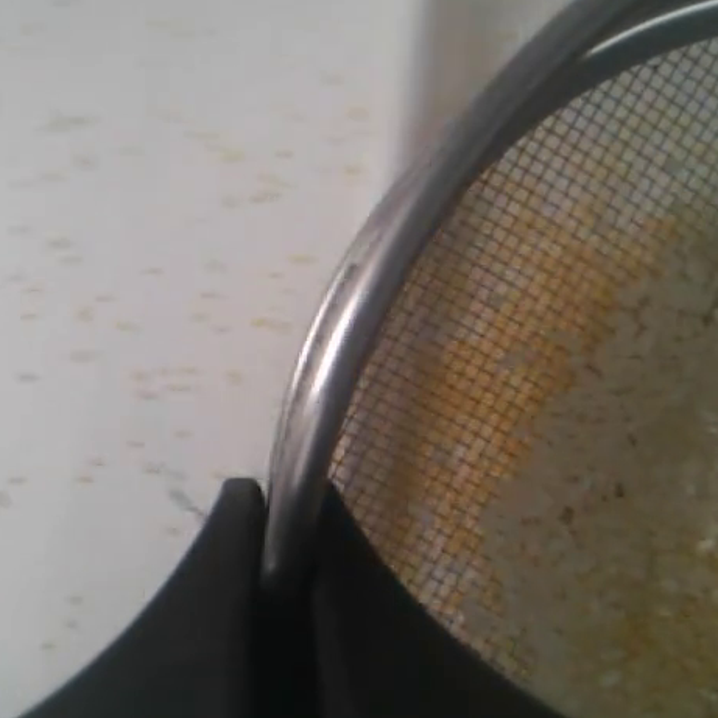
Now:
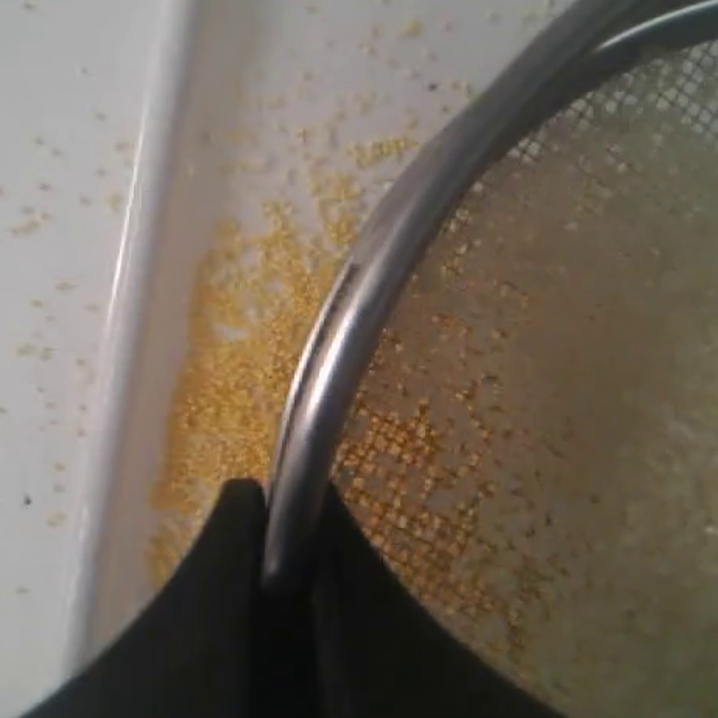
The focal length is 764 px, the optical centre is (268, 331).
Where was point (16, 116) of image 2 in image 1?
[263, 81]
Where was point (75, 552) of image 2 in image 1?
hidden
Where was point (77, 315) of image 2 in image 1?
[312, 287]
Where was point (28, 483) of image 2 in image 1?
[258, 455]
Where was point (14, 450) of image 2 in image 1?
[246, 421]
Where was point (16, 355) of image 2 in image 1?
[252, 326]
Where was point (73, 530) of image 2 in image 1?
hidden
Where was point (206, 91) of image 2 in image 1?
[460, 55]
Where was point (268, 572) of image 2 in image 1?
on the gripper
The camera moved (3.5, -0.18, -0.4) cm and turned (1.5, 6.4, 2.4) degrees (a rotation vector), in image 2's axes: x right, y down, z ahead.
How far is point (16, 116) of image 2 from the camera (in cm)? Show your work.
Same point in image 1: (263, 81)
Lens distortion: small
Corrected for the turn = (263, 81) rotated by (-1.5, -6.4, -2.4) degrees = (168, 103)
Shift in x = 168 − 16 = 152 px
Pixels from centre = 168 − 268 = -100 px
Depth = (focal length × move right − pixels from centre × move ahead) / shift = (764 × 3.5 − (-100) × (-0.4)) / 152 = (2674 − 40) / 152 = 2634 / 152 = 17.3 cm
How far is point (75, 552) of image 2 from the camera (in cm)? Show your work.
Same point in image 1: hidden, so can't triangulate
Depth ≈ 17.6 cm
